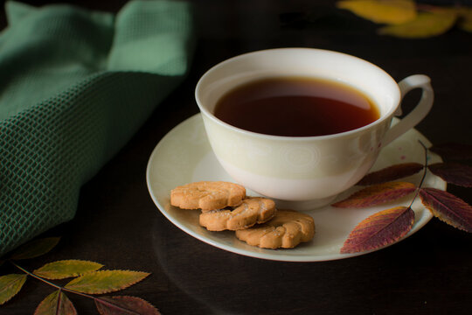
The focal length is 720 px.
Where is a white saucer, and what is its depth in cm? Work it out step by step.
Location: (329, 221)
Opposite edges: (149, 182), (429, 213)
Span in the image = sqrt((429 - 149)^2 + (213 - 182)^2) = 282 px
True span: about 14.9 cm
Depth = focal length * true span / span in the image = 720 * 14.9 / 282 = 38.0 cm
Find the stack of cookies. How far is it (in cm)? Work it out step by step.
Location: (244, 214)
Opposite edges: (172, 190), (312, 237)
Span in the image = sqrt((312 - 172)^2 + (237 - 190)^2) = 148 px
True span: about 6.9 cm
Depth = focal length * true span / span in the image = 720 * 6.9 / 148 = 33.6 cm
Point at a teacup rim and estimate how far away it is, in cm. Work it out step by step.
Location: (296, 138)
Opposite edges: (195, 96), (398, 105)
Span in the image = sqrt((398 - 195)^2 + (105 - 96)^2) = 203 px
True span: about 9.6 cm
Depth = focal length * true span / span in the image = 720 * 9.6 / 203 = 34.0 cm
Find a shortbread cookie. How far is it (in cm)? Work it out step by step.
Location: (280, 231)
Opposite edges: (239, 239), (314, 224)
Span in the image = sqrt((314 - 239)^2 + (239 - 224)^2) = 76 px
True span: about 3.5 cm
Depth = focal length * true span / span in the image = 720 * 3.5 / 76 = 33.2 cm
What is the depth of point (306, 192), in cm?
35.3
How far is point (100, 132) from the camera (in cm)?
41.6
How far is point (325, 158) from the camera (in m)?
0.34
